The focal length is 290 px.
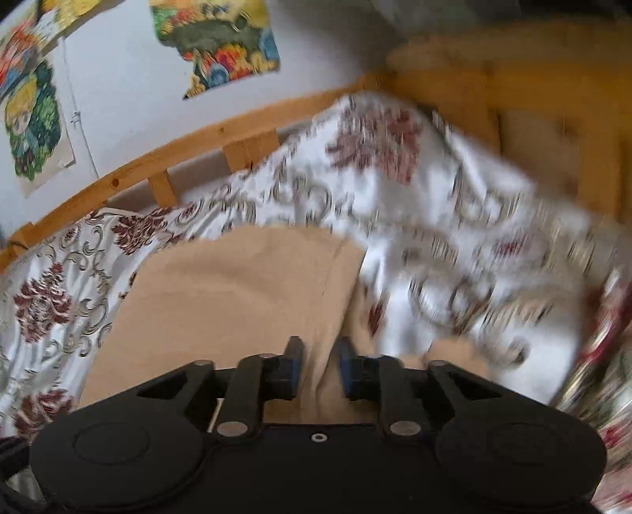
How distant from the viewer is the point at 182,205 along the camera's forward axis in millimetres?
570

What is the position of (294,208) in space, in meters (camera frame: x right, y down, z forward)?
(-0.036, -0.084, 0.389)

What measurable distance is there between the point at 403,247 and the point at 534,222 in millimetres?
120

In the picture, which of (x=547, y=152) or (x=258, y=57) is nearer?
(x=547, y=152)

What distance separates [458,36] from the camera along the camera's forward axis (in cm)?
27.5

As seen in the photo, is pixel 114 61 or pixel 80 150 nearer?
pixel 114 61

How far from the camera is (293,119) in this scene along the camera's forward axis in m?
0.551

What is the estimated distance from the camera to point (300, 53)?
53.2 cm

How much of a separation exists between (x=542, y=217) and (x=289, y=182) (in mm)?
341

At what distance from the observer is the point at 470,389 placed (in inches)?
2.88

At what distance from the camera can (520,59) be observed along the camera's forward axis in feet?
0.645

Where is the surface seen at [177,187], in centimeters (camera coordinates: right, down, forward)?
(-32.4, -19.2, 59.4)

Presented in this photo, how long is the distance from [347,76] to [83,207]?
70.5cm

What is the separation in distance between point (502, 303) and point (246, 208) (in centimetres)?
37.7

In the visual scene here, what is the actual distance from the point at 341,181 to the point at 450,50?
0.906 ft

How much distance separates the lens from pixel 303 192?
0.391 m

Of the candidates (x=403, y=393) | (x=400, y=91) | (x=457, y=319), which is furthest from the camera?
(x=400, y=91)

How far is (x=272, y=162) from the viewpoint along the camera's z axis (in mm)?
489

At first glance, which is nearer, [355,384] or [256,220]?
[355,384]

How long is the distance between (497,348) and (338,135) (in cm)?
37.8

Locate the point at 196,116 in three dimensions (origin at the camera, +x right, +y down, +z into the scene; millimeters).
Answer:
(-285, -354, 567)

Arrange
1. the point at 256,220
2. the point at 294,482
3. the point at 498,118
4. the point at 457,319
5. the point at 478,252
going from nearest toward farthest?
the point at 294,482 < the point at 457,319 < the point at 478,252 < the point at 498,118 < the point at 256,220

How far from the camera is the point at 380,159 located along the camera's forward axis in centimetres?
35.2
